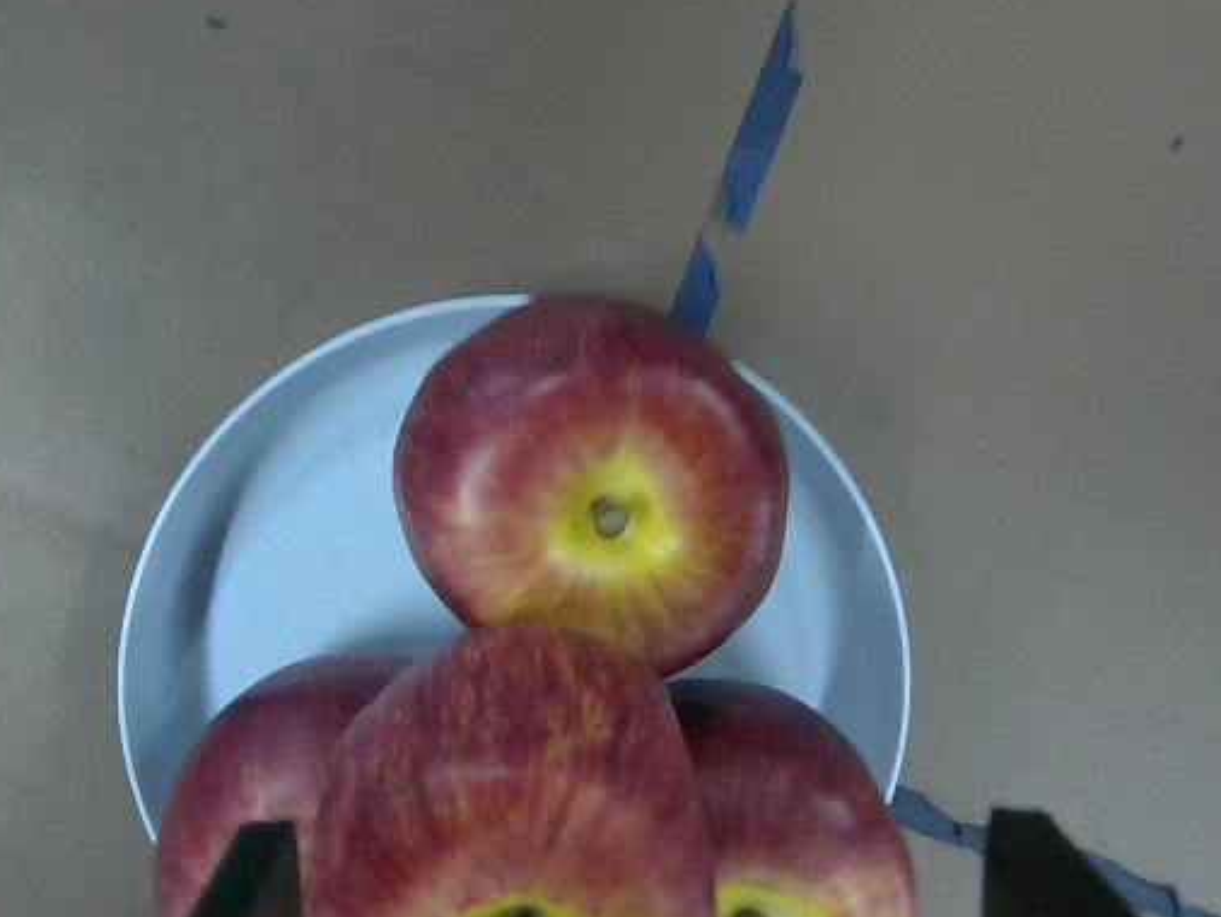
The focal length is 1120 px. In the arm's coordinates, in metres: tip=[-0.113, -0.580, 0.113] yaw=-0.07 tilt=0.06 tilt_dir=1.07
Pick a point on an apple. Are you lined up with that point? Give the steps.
Apple: at (512, 821)
Spot straight below the gripper: (636, 841)
Gap right in the picture ≈ -0.018 m
Gap up in the picture ≈ 0.007 m
Picture right, in the arm's axes = (cos(yaw), sin(yaw)) = (cos(-0.07), sin(-0.07)) = (0.998, -0.070)
Picture up, in the arm's axes = (-sin(yaw), cos(yaw)) = (0.070, 0.998)
Move = gap right × picture right + gap up × picture up = -0.018 × (0.998, -0.070) + 0.007 × (0.070, 0.998) = (-0.017, 0.008) m
Target = tip + move = (-0.113, -0.580) + (-0.017, 0.008) = (-0.130, -0.572) m
Length of the move = √((-0.017)² + 0.008²) = 0.019 m
Lined up (within 0.02 m)? 0.019 < 0.02, so yes
